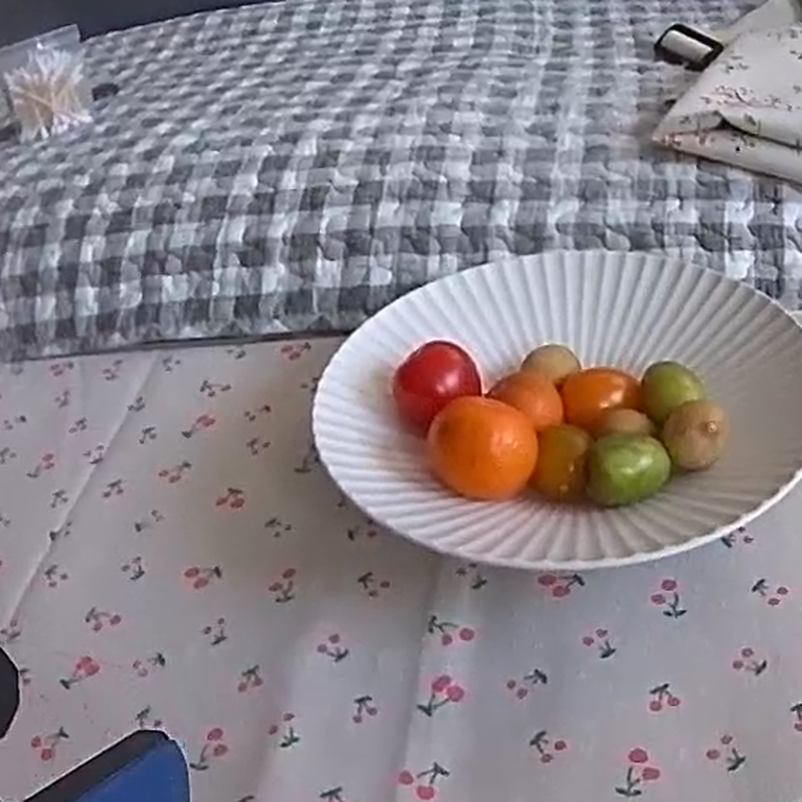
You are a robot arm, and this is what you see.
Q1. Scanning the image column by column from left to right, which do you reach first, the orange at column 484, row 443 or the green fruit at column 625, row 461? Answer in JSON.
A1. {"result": "the orange"}

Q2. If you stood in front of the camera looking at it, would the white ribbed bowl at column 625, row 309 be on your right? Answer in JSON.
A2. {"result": "no"}

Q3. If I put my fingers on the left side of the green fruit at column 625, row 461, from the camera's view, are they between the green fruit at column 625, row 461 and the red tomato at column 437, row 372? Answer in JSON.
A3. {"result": "yes"}

